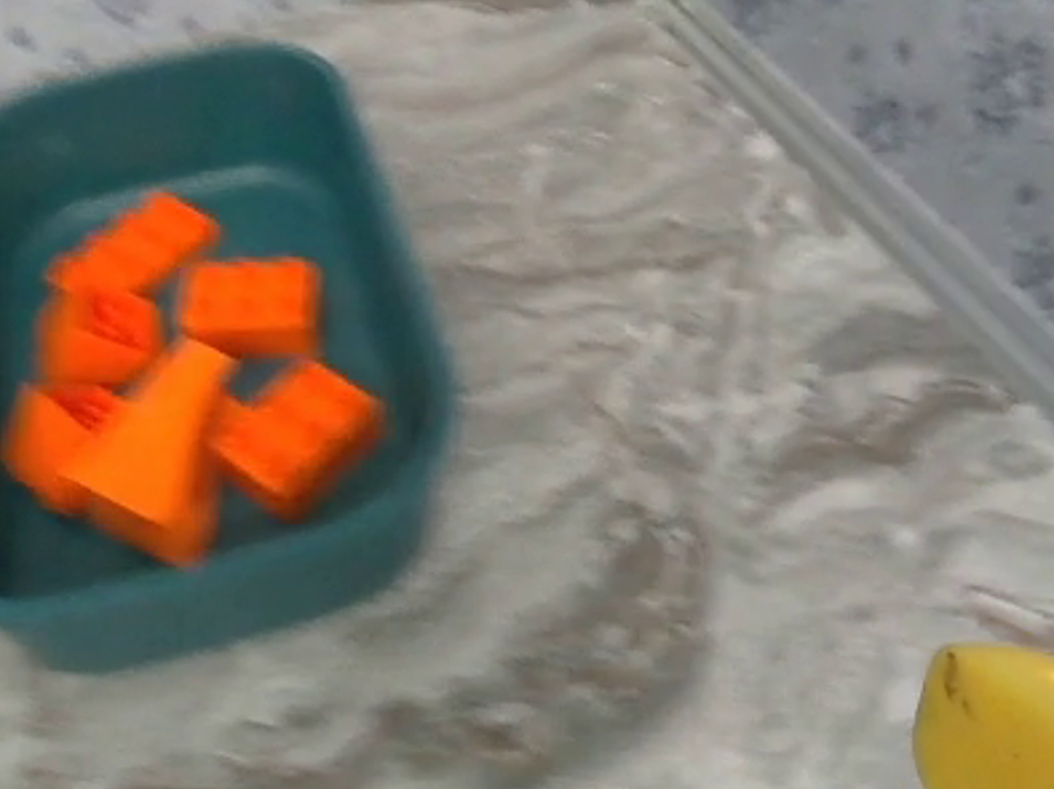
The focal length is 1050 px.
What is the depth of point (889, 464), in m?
0.343
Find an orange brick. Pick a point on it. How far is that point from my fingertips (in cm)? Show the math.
Where the fingertips would meet: at (406, 706), depth ~ 9.3 cm
Orange brick: at (287, 445), depth ~ 34.1 cm
Ahead = object depth - fingertip depth = 34.1 - 9.3 = 24.8 cm
Right of the fingertips ~ -3.6 cm
Down from the fingertips ~ 0.8 cm
Straight-line distance = sqrt(ahead**2 + right**2 + down**2) = sqrt(24.8**2 + (-3.6)**2 + 0.8**2) = 25.1 cm
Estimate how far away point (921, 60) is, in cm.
47.0
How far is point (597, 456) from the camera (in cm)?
35.6
